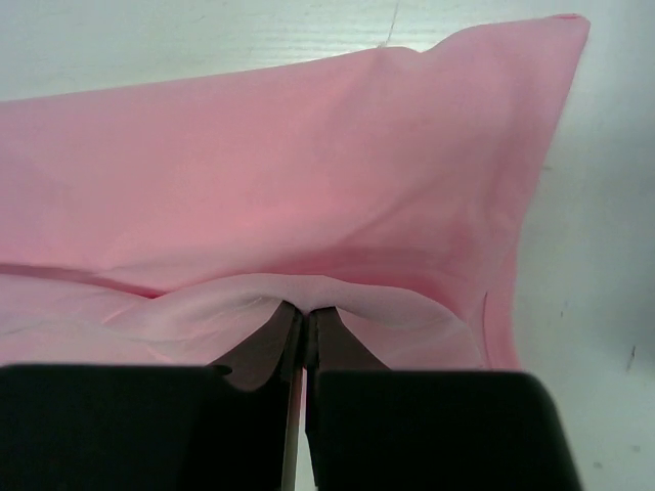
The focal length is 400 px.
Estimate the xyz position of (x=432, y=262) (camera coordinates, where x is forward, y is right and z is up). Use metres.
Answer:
(0.199, 0.052, -0.005)

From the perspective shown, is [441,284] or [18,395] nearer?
[18,395]

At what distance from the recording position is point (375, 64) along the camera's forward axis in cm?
19.1

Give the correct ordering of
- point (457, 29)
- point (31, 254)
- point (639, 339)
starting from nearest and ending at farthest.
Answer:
point (457, 29) → point (639, 339) → point (31, 254)

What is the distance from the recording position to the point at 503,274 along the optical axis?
20.4 centimetres

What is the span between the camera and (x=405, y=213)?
0.197 metres

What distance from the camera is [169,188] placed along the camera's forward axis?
0.744 feet

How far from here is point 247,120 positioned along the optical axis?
21.0cm

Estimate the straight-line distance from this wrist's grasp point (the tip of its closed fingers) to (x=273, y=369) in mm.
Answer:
75

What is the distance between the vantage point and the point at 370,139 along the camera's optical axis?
0.647ft

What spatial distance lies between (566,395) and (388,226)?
5.43 inches

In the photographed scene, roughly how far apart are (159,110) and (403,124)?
0.441 ft

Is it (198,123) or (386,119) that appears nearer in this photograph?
(386,119)

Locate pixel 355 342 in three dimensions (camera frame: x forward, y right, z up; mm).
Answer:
(93, 6, -21)

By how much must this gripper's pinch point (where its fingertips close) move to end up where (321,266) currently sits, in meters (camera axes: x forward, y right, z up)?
(0.061, 0.003, 0.009)

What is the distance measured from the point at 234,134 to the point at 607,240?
195 mm

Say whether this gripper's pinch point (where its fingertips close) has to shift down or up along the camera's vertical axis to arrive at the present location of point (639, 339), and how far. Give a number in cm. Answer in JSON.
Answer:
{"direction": "down", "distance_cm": 2.8}

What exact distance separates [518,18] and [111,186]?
0.229m

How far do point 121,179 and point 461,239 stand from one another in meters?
0.193

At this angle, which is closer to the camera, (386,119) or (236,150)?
(386,119)

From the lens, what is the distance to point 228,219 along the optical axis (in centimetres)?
22.0

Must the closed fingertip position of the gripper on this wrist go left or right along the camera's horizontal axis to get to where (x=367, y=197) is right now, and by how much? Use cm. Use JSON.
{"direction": "right", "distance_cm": 2.6}

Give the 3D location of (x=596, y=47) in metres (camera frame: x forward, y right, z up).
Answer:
(0.172, 0.116, 0.089)

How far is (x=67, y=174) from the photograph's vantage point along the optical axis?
240 millimetres

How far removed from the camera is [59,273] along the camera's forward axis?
25.0 cm

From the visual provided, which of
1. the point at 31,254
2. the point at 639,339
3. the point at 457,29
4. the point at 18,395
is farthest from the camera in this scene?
the point at 31,254

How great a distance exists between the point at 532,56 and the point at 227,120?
0.150m
